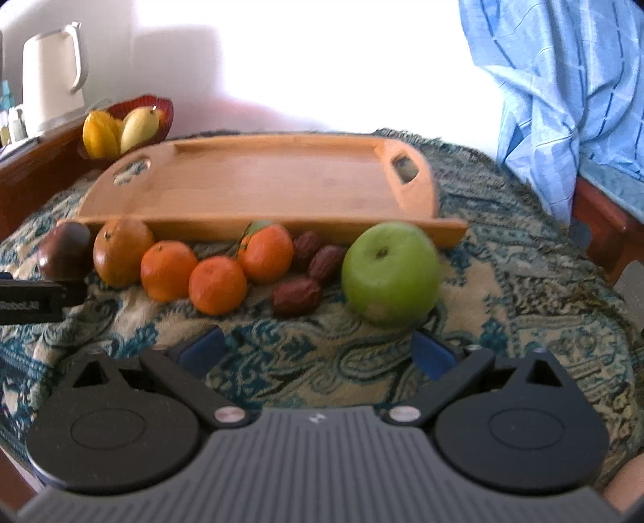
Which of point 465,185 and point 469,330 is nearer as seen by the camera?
point 469,330

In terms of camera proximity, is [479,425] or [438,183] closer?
[479,425]

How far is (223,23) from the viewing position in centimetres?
52.8

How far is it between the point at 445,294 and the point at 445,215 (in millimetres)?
119

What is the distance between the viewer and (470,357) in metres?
0.077

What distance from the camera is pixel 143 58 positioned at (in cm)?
56.5

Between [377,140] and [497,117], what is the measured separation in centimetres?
44.6

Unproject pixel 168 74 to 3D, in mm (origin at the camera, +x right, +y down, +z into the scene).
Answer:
(-386, -470, 598)

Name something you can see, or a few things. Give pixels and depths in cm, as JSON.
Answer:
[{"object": "empty wooden tray", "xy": [274, 181], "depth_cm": 31.6}, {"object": "green apple", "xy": [391, 274], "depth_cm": 15.1}, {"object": "dark red apple", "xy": [65, 254], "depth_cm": 17.7}, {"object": "red bowl", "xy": [166, 108], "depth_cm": 51.3}]

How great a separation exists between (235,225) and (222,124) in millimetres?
586

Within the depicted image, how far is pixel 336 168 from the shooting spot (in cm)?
34.7

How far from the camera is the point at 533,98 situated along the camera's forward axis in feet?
1.300

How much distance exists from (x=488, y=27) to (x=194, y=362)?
78.3 cm

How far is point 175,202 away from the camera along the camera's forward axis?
0.278m

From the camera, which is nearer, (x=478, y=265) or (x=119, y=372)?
(x=119, y=372)

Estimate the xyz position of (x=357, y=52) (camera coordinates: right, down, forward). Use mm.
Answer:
(89, -463, 566)

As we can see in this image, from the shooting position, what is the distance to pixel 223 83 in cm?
62.1

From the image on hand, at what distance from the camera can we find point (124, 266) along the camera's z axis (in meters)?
0.182
